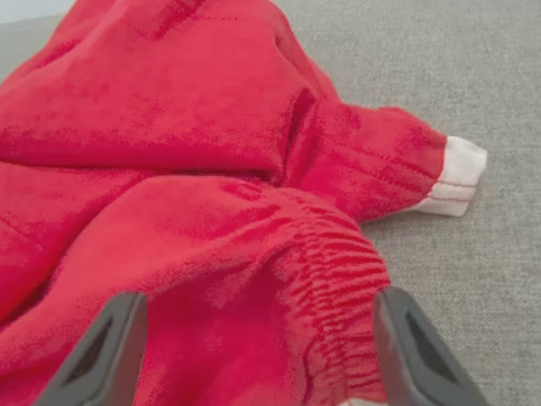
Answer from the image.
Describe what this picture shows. A crumpled red garment with white trim lies on a grey surface, with two dark gripper fingers at the bottom of the view.
How far is the garment at (93, 215) from me, looking through this camera in cm? ~15.9 cm
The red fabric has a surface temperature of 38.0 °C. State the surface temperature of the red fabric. The red fabric's surface temperature is 38.0 °C.
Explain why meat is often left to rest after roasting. Resting lets the juices settle back through the meat, so less is lost when it is cut.
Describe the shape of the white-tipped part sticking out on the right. Short, tapered tube
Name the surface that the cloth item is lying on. A grey, fabric-like surface
